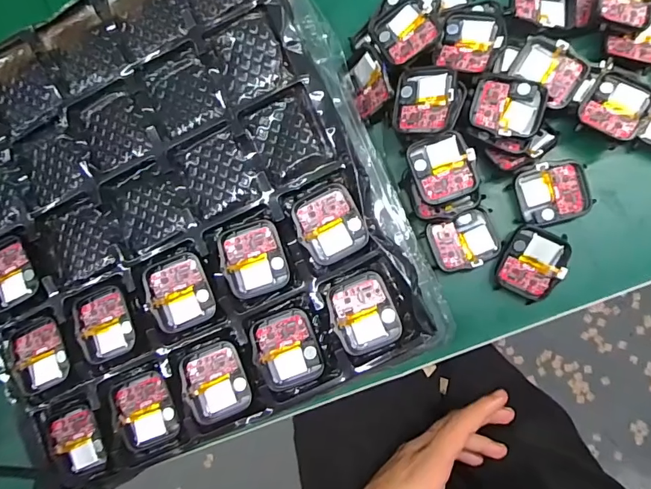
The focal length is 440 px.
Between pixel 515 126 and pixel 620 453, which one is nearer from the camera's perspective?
pixel 515 126

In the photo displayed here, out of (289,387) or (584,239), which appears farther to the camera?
(584,239)

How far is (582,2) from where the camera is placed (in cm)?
28.8

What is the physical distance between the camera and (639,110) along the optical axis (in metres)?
0.270

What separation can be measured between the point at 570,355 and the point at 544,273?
0.779 metres

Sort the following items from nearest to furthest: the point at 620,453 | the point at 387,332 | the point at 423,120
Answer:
the point at 387,332
the point at 423,120
the point at 620,453

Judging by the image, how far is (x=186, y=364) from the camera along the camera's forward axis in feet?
0.864

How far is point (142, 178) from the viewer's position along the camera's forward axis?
10.91 inches

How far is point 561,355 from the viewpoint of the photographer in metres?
0.932

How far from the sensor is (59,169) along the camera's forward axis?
284mm

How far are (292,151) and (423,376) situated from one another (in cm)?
24.9

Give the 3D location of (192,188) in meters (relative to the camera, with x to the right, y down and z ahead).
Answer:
(-0.081, -0.035, 0.272)

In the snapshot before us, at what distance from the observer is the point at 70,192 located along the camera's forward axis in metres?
0.279

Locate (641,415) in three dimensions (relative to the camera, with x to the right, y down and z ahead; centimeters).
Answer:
(65.0, 35.1, 91.2)

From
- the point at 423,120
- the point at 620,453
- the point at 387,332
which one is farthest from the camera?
the point at 620,453

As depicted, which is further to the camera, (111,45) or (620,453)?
(620,453)

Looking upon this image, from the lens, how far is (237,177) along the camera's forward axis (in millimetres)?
268

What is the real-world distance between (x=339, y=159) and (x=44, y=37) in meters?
0.206

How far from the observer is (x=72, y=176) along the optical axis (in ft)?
0.921

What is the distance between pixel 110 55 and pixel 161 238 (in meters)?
0.121

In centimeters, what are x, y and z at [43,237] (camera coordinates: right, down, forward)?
(-17.7, -0.4, 27.8)

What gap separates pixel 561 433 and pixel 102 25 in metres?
0.504

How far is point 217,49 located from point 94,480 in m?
0.272
